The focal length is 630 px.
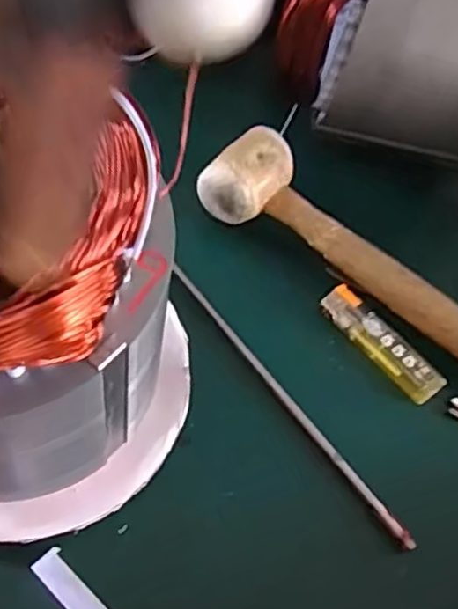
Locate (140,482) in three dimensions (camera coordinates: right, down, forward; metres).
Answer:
(-0.048, 0.097, 0.325)

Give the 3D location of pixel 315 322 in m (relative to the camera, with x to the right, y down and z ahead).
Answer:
(0.051, 0.016, 0.416)

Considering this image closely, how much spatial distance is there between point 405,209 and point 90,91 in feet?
1.431

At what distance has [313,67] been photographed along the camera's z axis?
463mm

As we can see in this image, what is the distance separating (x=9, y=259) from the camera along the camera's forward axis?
0.471ft

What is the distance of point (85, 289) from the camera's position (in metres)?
0.200

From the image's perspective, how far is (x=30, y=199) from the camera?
0.449 ft

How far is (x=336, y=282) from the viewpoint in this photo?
419mm

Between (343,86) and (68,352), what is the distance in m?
0.282

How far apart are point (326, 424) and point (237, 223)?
0.143 m

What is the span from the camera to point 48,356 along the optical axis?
0.644ft

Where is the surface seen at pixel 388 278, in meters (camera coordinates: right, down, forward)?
(0.092, -0.010, 0.412)

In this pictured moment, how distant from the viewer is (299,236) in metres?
0.428

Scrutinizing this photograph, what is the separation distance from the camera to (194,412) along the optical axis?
0.368 meters

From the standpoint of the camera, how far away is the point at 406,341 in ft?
1.324
